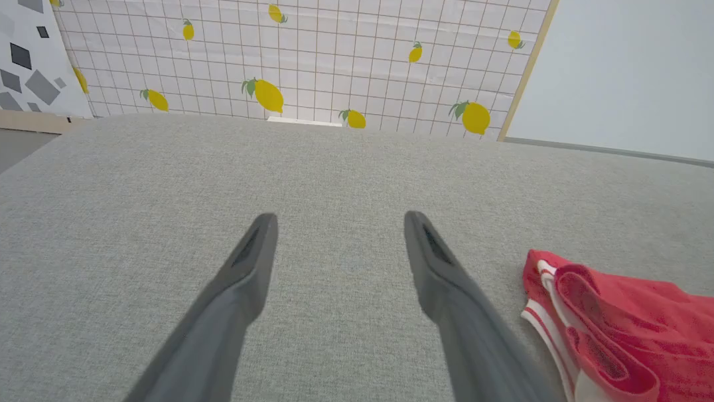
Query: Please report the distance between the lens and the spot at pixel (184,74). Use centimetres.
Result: 84 centimetres
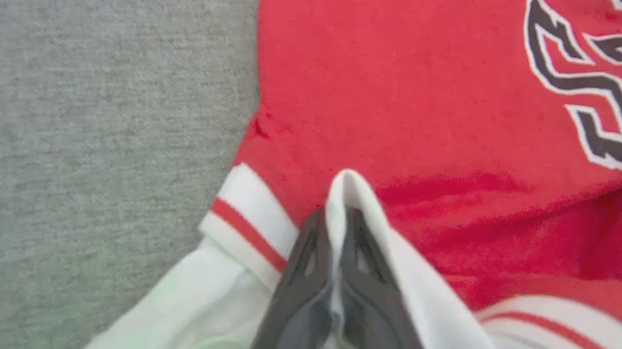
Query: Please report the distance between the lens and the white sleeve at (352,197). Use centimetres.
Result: 10 centimetres
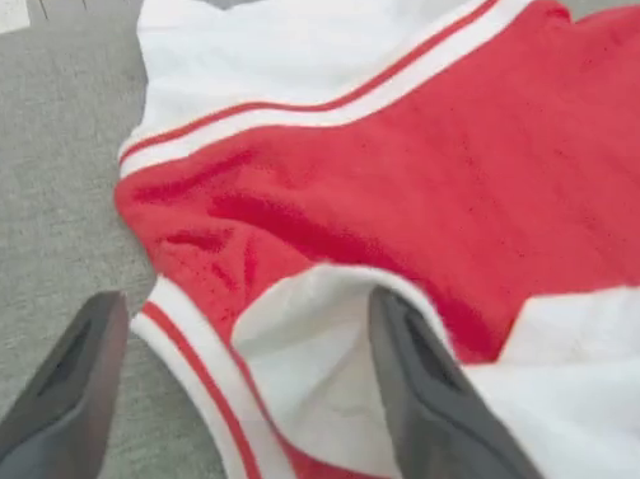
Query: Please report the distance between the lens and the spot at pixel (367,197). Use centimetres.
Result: 17 centimetres
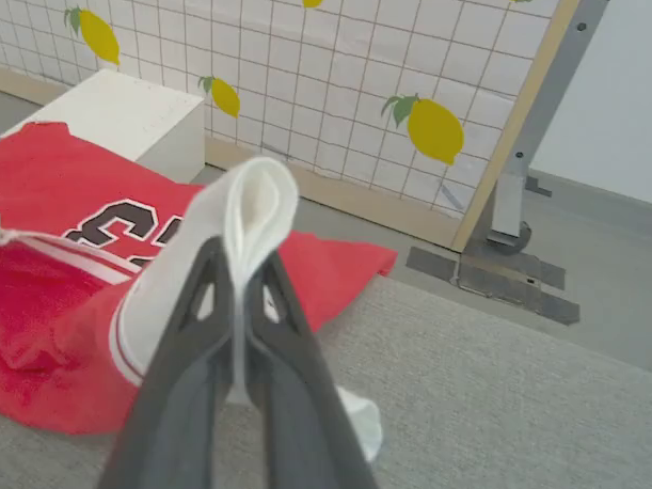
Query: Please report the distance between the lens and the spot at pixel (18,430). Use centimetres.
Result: 23 centimetres
